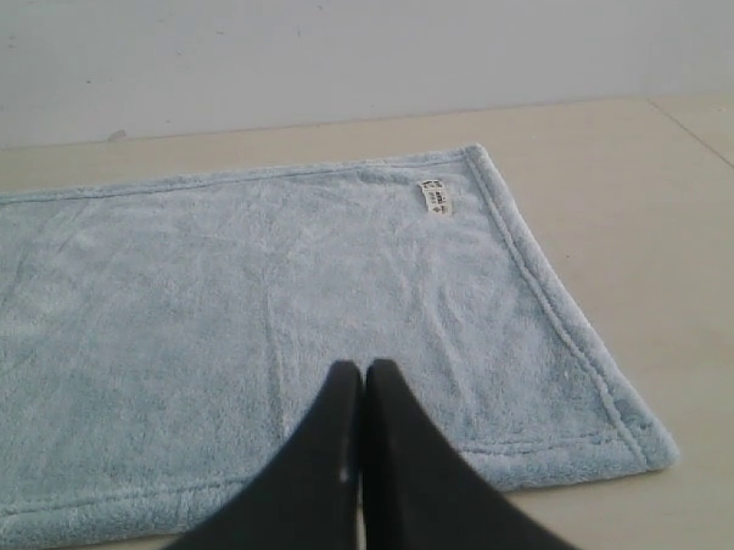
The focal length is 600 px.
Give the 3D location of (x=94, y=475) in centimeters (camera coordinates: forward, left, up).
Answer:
(27.7, 12.2, -8.9)

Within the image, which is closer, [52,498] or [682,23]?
[52,498]

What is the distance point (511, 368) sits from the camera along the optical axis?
320 mm

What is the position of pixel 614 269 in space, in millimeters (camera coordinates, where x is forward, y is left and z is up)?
(381, -156, 4)

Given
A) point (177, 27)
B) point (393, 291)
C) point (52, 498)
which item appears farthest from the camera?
point (177, 27)

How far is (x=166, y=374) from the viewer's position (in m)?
0.327

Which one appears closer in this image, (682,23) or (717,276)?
(717,276)

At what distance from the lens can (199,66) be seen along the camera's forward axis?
0.544 m

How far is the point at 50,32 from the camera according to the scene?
0.517m

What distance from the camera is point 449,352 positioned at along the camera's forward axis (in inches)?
13.34

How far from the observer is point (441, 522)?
2.65 inches

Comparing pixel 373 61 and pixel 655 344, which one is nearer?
pixel 655 344

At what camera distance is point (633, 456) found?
0.898 feet

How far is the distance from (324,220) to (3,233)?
233mm

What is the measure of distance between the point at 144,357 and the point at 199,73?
12.38 inches

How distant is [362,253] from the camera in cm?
41.0

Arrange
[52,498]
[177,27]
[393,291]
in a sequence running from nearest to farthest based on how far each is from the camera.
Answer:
[52,498] < [393,291] < [177,27]

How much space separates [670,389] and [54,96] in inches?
21.58

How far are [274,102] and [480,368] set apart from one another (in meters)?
0.361

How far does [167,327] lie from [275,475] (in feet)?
0.979

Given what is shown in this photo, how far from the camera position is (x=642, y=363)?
317 mm

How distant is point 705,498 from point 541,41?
0.439m

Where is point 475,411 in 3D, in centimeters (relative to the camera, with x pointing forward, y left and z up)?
(30.3, -5.4, -6.8)
